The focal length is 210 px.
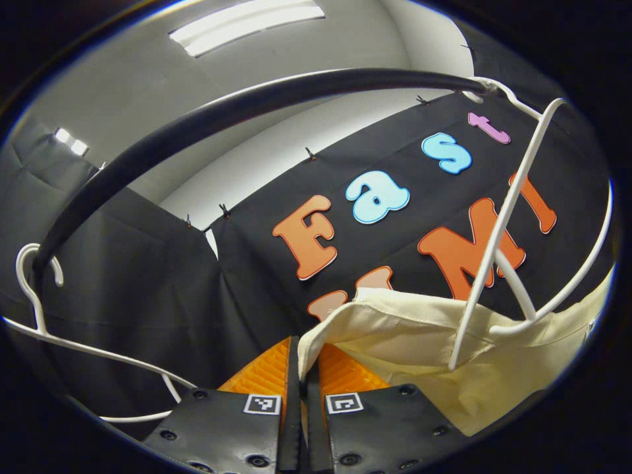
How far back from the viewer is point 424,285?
570 millimetres

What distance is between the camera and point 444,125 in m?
0.719

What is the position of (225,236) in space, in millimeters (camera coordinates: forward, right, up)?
(1020, -468, 3)

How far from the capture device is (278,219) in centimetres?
93.0

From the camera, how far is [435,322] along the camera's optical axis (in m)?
0.118

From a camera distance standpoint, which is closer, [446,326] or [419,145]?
[446,326]

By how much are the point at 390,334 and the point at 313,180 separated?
905mm

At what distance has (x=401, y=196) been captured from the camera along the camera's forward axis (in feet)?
2.365

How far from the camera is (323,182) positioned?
918mm

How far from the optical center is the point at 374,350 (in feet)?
0.438

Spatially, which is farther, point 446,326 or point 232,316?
point 232,316

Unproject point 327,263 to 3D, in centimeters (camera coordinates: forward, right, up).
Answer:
(75.2, 4.2, -10.9)

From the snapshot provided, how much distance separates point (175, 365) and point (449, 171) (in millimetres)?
1146

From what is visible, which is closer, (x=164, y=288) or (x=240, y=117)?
(x=240, y=117)

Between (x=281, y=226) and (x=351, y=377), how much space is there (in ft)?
2.800

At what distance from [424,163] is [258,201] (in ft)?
2.650

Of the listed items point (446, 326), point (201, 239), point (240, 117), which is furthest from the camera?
point (201, 239)

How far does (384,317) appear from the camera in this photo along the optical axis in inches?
4.86

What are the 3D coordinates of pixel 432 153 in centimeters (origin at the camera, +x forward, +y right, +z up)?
(71.1, 48.5, 38.7)

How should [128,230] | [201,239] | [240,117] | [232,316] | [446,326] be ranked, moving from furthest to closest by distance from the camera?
[201,239]
[232,316]
[128,230]
[446,326]
[240,117]

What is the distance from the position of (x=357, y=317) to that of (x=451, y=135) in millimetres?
989

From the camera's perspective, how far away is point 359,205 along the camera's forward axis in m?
0.790

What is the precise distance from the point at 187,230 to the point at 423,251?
1.017 metres
